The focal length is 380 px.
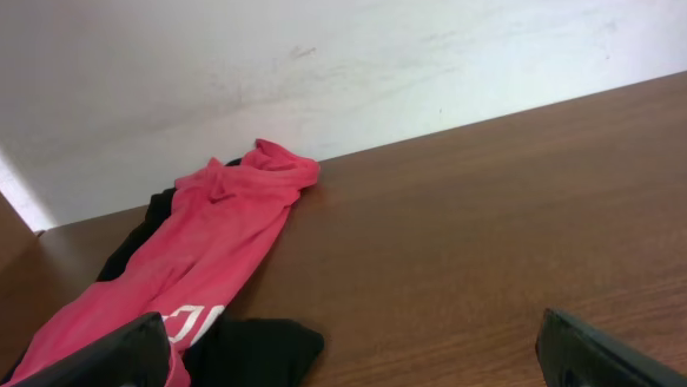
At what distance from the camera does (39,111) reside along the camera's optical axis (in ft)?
1.950

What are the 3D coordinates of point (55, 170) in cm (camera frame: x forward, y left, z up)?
(64.2, 47.5, 3.8)

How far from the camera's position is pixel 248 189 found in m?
0.561

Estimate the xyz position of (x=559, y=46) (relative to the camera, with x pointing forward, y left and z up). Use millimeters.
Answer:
(557, -322, 219)

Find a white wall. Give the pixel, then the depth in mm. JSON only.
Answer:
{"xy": [330, 53], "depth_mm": 558}

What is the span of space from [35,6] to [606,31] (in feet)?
2.626

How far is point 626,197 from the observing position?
366 millimetres

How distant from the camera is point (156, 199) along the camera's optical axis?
0.602 m

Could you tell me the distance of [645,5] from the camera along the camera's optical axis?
1.742ft

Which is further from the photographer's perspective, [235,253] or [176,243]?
[176,243]

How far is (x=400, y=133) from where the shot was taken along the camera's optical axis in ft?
2.035

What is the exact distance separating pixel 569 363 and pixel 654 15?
26.76 inches

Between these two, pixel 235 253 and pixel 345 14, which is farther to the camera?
pixel 345 14

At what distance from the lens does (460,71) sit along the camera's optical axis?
0.573m

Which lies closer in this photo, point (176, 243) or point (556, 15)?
point (176, 243)

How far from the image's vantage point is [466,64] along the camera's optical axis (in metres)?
0.567

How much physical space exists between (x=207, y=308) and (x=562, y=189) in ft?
1.240

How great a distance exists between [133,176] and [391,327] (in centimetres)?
53.8
